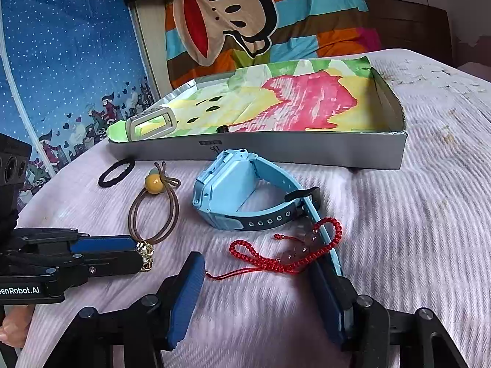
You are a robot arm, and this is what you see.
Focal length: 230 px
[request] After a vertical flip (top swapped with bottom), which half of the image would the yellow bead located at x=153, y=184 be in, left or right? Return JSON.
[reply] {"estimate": "left"}
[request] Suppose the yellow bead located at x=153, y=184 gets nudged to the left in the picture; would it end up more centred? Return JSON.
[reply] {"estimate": "no"}
